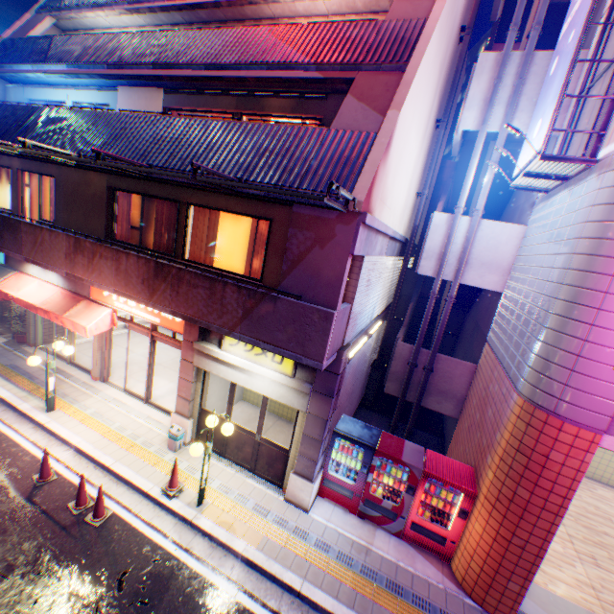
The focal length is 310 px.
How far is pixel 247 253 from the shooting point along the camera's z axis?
8.27 meters

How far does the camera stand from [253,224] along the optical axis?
809cm

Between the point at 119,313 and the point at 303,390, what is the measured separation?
41.3 feet

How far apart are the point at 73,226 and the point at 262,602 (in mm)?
11824

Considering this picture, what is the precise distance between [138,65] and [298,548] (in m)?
13.9

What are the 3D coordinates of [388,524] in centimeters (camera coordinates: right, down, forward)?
(201, 538, 760)

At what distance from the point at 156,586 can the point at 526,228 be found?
1256 cm

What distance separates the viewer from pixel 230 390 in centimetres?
845

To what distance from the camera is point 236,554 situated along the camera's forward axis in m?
6.58

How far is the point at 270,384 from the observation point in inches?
301

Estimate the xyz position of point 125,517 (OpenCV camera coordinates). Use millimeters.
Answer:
(-4115, 4767, 6949)

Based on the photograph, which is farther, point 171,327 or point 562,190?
point 171,327

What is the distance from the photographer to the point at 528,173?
23.2ft

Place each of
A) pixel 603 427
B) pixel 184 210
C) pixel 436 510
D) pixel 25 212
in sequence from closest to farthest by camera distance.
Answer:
1. pixel 603 427
2. pixel 436 510
3. pixel 184 210
4. pixel 25 212

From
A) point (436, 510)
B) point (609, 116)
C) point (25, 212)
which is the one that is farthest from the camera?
point (25, 212)

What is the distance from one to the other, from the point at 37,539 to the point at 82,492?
0.95 meters

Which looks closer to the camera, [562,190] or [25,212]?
[562,190]

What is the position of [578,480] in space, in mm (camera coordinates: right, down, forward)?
(4745, 3032, 5375)

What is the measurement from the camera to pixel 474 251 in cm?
987

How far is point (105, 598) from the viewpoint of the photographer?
5504 mm

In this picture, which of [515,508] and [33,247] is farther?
[33,247]

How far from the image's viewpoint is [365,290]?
7.65 meters

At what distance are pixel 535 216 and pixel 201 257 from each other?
9479 mm
